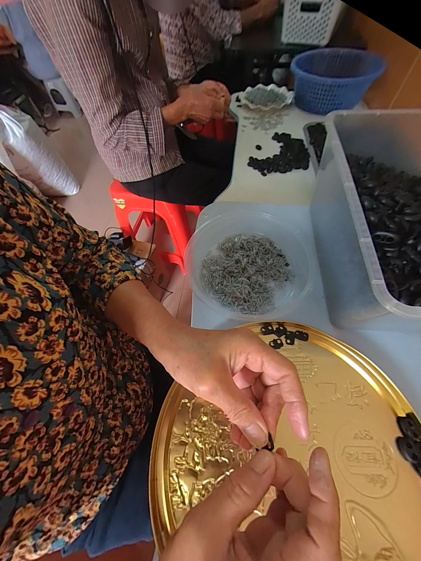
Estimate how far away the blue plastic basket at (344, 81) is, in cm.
73.8
